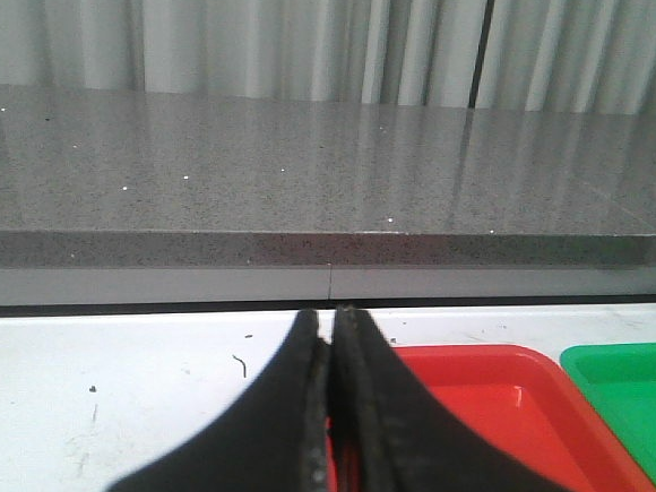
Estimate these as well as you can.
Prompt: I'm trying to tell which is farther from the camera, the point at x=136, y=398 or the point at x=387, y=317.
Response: the point at x=387, y=317

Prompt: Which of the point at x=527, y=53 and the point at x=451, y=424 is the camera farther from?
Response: the point at x=527, y=53

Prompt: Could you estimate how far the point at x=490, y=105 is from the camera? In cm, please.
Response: 124.1 centimetres

